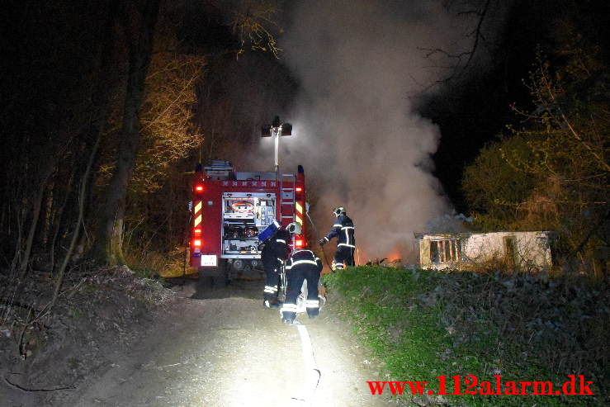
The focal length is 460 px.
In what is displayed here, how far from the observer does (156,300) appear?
745 centimetres

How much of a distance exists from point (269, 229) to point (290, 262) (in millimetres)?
644

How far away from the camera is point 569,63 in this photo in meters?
11.3

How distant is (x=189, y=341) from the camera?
18.1ft

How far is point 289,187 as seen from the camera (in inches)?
421

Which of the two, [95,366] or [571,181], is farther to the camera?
[571,181]

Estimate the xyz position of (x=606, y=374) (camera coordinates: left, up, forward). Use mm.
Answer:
(-2630, -1492, 4027)

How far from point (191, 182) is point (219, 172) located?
1257 centimetres

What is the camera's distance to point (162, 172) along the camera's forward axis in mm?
12820

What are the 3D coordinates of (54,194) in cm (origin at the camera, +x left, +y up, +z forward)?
(409, 15, 752)

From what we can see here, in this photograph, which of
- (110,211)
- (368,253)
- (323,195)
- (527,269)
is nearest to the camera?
(527,269)

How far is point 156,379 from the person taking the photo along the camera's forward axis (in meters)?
4.41

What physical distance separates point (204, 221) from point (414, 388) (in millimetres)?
7170

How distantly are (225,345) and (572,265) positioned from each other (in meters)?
4.58

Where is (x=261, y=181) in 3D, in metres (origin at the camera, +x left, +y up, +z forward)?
(1.01, 0.51, 10.65)

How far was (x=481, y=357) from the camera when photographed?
173 inches

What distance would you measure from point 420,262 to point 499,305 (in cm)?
838

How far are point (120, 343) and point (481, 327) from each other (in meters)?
4.08

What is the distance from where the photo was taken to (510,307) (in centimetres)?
518

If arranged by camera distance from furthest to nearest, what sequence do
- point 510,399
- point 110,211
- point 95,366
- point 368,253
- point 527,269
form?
point 368,253 → point 110,211 → point 527,269 → point 95,366 → point 510,399

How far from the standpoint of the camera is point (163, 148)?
13.0 meters

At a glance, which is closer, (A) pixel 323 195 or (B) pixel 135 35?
(B) pixel 135 35

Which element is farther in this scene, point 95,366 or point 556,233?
point 556,233
